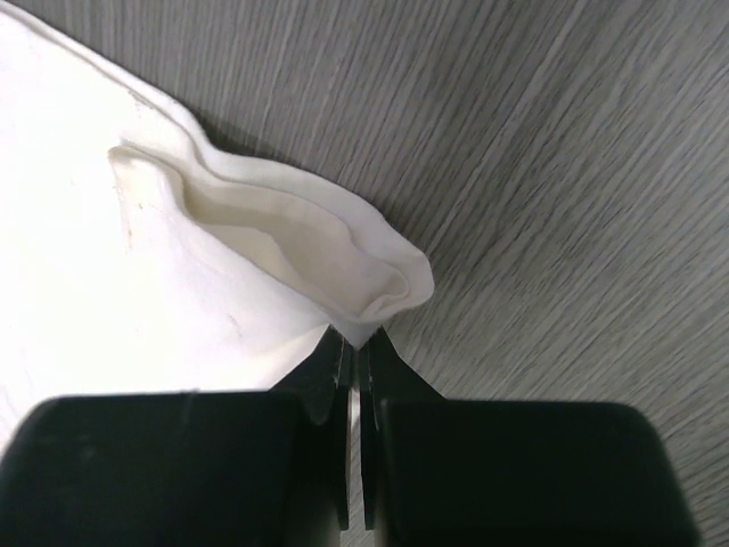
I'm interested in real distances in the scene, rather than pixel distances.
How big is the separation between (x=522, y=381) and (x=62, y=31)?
0.209m

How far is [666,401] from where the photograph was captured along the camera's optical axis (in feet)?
0.457

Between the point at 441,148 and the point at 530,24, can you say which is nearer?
the point at 530,24

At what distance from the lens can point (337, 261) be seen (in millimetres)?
147

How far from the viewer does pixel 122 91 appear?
0.506ft

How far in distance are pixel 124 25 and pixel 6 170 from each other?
0.086 metres

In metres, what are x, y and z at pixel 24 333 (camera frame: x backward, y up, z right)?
(-0.226, -0.031, -0.175)

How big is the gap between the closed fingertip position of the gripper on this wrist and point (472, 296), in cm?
3.9

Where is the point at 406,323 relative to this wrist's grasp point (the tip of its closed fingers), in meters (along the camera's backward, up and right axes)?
(-0.014, 0.000, 0.017)

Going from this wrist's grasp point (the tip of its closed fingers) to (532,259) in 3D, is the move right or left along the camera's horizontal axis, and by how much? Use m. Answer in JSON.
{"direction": "right", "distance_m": 0.053}

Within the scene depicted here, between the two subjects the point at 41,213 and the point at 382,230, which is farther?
the point at 41,213

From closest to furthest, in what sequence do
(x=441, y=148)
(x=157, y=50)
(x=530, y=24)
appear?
(x=530, y=24) → (x=441, y=148) → (x=157, y=50)

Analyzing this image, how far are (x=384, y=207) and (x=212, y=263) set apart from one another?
0.222 ft

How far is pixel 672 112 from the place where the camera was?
105 millimetres

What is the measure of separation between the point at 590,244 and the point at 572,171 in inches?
0.87

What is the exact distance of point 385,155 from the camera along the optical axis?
0.137 meters

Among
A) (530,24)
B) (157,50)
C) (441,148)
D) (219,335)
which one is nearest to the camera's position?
(530,24)

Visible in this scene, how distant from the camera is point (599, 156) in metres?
0.115

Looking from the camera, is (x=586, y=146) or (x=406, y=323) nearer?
(x=586, y=146)

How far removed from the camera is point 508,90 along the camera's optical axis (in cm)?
11.6

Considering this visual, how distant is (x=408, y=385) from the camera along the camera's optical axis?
8.7cm

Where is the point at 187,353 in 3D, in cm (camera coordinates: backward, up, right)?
(-19.2, -3.5, -7.7)

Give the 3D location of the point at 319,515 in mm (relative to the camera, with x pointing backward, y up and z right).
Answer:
(-60, -33, -6)

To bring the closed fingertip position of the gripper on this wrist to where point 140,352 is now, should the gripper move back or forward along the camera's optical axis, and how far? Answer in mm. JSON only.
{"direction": "forward", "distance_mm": 54}

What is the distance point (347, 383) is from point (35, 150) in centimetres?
17.0

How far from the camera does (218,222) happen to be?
0.516 feet

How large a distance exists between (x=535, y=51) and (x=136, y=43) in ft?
0.430
